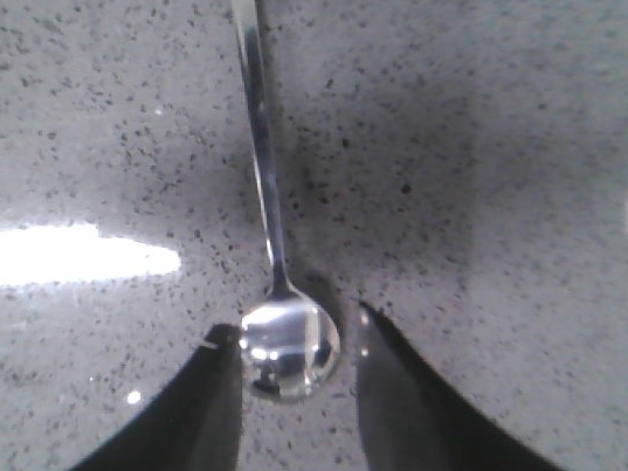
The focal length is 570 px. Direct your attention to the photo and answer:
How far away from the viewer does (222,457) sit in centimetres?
9.2

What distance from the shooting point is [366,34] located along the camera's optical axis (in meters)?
0.19

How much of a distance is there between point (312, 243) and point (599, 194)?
108mm

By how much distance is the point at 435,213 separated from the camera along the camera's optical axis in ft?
0.68

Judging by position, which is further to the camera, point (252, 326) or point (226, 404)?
point (252, 326)

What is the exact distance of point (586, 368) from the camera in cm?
23.1

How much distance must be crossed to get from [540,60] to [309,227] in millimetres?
100

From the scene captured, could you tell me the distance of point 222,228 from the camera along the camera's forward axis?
195mm

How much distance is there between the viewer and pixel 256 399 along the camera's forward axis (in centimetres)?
21.0

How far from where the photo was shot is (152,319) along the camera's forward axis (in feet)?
0.65

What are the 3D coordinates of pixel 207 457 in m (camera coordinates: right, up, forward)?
(-0.014, -0.030, 0.079)

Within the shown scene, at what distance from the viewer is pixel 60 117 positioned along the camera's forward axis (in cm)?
17.9

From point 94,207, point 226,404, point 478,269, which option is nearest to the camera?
point 226,404

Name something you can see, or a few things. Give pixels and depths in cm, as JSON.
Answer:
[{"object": "spoon", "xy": [285, 344], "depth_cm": 20.7}]

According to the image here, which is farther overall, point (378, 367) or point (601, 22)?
point (601, 22)

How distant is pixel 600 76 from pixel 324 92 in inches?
3.92

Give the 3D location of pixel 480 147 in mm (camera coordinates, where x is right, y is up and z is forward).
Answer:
(59, 31, 205)

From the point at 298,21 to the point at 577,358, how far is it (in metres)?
0.16
